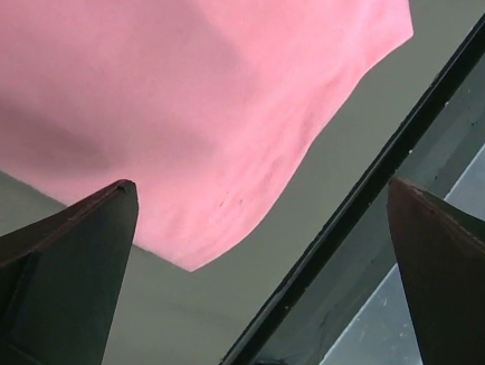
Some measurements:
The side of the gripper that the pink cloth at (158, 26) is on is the left.
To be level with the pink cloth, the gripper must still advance 59mm.
